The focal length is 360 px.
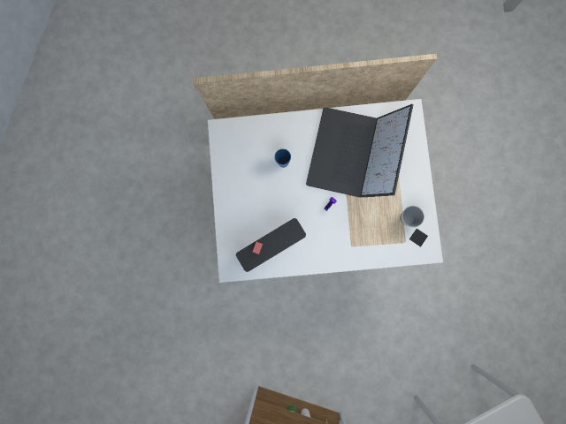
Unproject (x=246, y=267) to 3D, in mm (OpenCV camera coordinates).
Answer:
(-136, 205, 1326)

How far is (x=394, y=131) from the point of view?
4.525 feet

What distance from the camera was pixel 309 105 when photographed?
67.78 inches

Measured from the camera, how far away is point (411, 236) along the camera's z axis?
148.0 centimetres

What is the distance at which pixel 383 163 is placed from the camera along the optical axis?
4.579 ft

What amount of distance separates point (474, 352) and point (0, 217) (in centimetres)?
301.1

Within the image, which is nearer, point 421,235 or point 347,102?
point 421,235

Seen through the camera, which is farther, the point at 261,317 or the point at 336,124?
the point at 261,317

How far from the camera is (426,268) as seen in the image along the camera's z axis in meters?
2.15

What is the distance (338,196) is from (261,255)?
427 millimetres

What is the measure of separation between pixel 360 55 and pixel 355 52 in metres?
0.03

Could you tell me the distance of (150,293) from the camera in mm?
2183

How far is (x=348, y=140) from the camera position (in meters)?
1.52

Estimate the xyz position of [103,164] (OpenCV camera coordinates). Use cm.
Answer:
(-113.7, -30.0, 227.1)

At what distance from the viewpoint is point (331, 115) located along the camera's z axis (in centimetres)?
153.0

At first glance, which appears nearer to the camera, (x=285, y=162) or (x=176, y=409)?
(x=285, y=162)

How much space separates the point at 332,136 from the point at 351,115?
4.81 inches
